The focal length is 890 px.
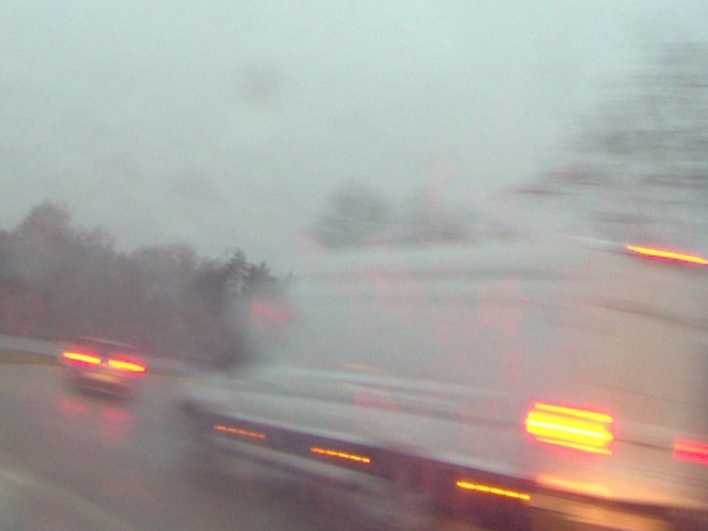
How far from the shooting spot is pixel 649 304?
6.69 meters

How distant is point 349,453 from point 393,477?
775mm

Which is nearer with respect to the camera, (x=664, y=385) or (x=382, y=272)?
(x=664, y=385)

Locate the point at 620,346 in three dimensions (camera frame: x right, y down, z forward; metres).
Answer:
(1.90, 0.57, 6.53)

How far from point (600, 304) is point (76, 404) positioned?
17457 mm

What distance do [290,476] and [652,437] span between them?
12.1 feet

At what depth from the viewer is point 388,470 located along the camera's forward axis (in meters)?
8.00

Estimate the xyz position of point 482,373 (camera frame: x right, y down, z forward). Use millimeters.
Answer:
(1043, 866, 7420)

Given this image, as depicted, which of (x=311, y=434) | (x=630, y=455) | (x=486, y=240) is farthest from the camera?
(x=311, y=434)

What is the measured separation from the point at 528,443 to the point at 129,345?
1674 cm

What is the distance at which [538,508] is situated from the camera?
6625mm

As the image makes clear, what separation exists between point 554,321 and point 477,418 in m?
1.00

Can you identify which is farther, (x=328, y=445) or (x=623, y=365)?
(x=328, y=445)

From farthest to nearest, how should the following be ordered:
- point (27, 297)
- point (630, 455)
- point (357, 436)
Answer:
point (27, 297)
point (357, 436)
point (630, 455)

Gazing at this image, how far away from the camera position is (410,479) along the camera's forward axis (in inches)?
306

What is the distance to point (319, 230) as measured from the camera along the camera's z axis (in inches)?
373

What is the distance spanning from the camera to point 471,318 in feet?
25.0

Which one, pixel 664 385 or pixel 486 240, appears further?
pixel 486 240

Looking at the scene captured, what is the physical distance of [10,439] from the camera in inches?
398

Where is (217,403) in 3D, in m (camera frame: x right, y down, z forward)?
(-1.66, 1.60, 10.62)

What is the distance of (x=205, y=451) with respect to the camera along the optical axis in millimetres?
10538

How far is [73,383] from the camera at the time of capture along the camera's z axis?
71.1ft

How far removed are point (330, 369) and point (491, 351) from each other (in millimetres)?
2122
